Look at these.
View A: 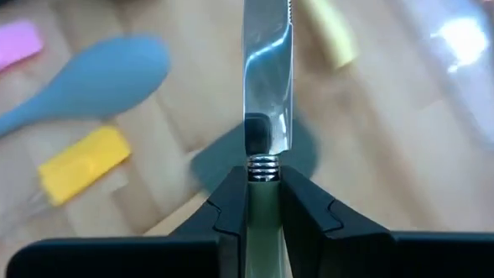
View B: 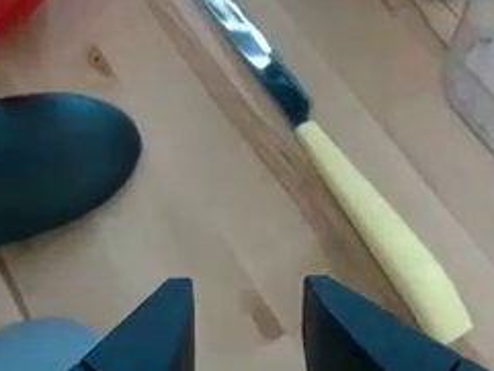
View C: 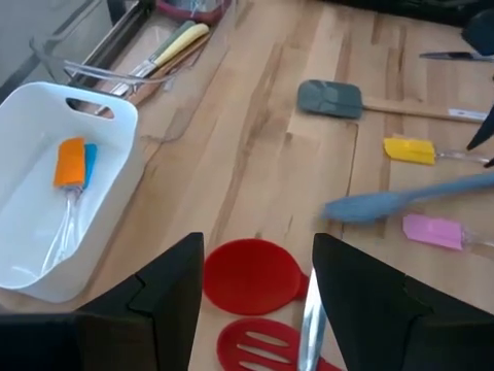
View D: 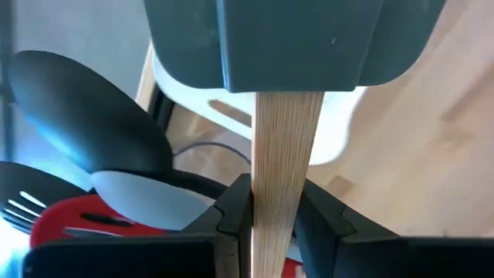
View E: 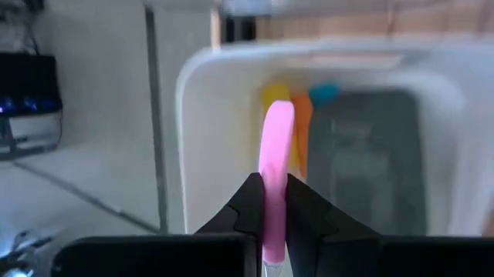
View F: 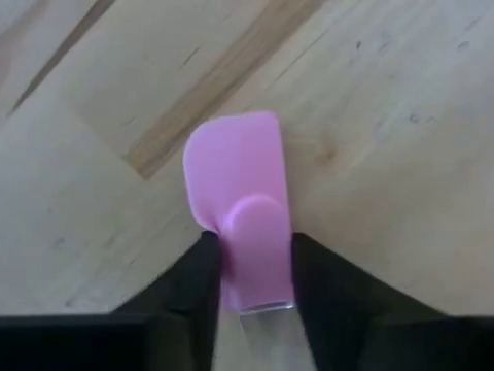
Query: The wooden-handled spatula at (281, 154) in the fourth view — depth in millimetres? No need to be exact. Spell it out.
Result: Seventy-four millimetres.
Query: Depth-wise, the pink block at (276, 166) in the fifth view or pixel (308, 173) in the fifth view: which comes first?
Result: The pink block at (276, 166) in the fifth view.
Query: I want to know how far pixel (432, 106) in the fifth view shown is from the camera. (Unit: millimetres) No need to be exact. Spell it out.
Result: One hundred thirty-eight millimetres.
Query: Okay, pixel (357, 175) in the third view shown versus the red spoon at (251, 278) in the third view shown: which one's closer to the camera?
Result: The red spoon at (251, 278) in the third view shown.
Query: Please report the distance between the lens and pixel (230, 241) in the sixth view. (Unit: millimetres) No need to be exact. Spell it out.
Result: One hundred one millimetres.
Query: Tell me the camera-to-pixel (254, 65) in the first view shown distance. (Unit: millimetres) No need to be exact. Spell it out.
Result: One hundred one millimetres.
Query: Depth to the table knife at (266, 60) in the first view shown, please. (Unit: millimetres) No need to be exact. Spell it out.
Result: One hundred one millimetres.
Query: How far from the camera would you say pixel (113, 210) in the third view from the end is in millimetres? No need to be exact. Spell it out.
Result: One hundred seventy-seven millimetres.
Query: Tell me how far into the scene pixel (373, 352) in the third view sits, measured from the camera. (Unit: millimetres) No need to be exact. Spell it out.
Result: Seventy-two millimetres.
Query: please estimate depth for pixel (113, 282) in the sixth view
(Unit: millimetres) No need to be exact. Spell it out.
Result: One hundred eleven millimetres.
